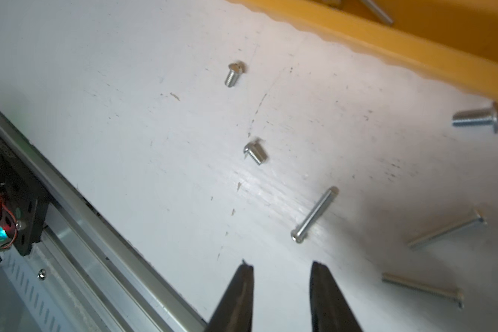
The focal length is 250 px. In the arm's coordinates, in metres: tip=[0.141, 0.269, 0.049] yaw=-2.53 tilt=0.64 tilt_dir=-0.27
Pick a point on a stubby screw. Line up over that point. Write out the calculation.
Stubby screw: at (254, 149)
Spot straight below the gripper: (314, 236)
Gap right in the image ≈ -0.037 m
Gap up in the image ≈ 0.043 m
Image right, in the arm's axes = (cos(yaw), sin(yaw)) = (cos(-2.53), sin(-2.53)) = (-0.819, -0.574)
Image up, in the arm's axes = (-sin(yaw), cos(yaw)) = (0.574, -0.819)
Move = gap right · image right + gap up · image up = -0.037 · (-0.819, -0.574) + 0.043 · (0.574, -0.819) = (0.055, -0.014) m
New position = tip + move = (0.141, 0.269) + (0.055, -0.014) = (0.196, 0.255) m
Distance to move = √(0.055² + (-0.014)²) = 0.057 m
Already lined up (within 0.02 m)? 0.057 ≥ 0.02, so no
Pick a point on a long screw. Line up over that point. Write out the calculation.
Long screw: at (299, 233)
Spot straight below the gripper: (314, 236)
Gap right in the image ≈ -0.008 m
Gap up in the image ≈ -0.001 m
Image right, in the arm's axes = (cos(yaw), sin(yaw)) = (cos(-2.53), sin(-2.53)) = (-0.819, -0.574)
Image up, in the arm's axes = (-sin(yaw), cos(yaw)) = (0.574, -0.819)
Move = gap right · image right + gap up · image up = -0.008 · (-0.819, -0.574) + (-0.001) · (0.574, -0.819) = (0.006, 0.005) m
New position = tip + move = (0.141, 0.269) + (0.006, 0.005) = (0.147, 0.274) m
Distance to move = √(0.006² + 0.005²) = 0.008 m
Already lined up (within 0.02 m)? 0.008 < 0.02, so yes
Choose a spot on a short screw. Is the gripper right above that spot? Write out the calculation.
Short screw: at (474, 118)
Spot straight below the gripper: (314, 236)
Gap right in the image ≈ 0.070 m
Gap up in the image ≈ 0.058 m
Image right, in the arm's axes = (cos(yaw), sin(yaw)) = (cos(-2.53), sin(-2.53)) = (-0.819, -0.574)
Image up, in the arm's axes = (-sin(yaw), cos(yaw)) = (0.574, -0.819)
Move = gap right · image right + gap up · image up = 0.070 · (-0.819, -0.574) + 0.058 · (0.574, -0.819) = (-0.024, -0.088) m
New position = tip + move = (0.141, 0.269) + (-0.024, -0.088) = (0.117, 0.181) m
Distance to move = √((-0.024)² + (-0.088)²) = 0.091 m
Lined up (within 0.02 m)? 0.091 ≥ 0.02, so no
